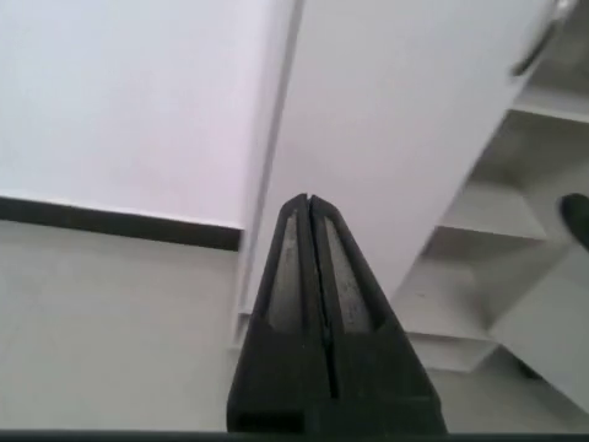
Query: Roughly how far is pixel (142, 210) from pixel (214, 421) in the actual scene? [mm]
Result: I get 402 mm.
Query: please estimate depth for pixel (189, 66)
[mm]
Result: Its depth is about 587 mm.
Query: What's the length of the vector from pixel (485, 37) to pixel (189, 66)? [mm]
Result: Estimated: 406 mm.
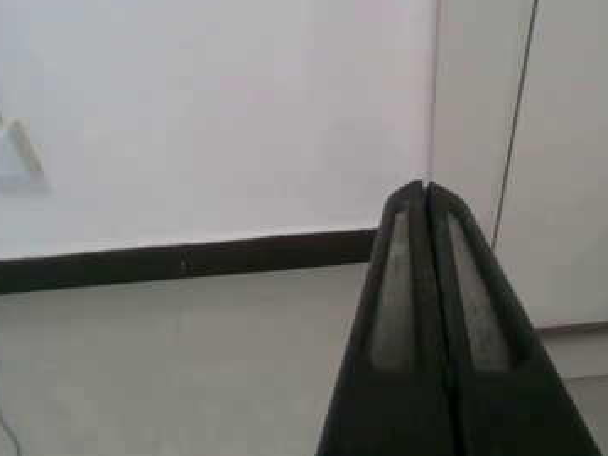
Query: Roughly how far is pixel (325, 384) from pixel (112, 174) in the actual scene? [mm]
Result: I get 361 mm.
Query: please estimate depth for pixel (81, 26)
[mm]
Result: Its depth is about 584 mm.
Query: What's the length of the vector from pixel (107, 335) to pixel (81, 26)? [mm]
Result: Estimated: 385 mm.
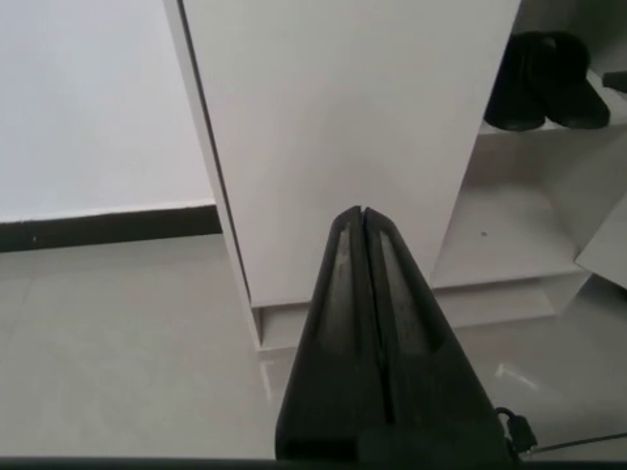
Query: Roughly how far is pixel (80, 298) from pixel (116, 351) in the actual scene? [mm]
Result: I get 112 mm.
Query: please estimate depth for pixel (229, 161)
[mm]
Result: Its depth is about 332 mm.
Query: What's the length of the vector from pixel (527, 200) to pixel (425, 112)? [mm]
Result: Estimated: 346 mm.
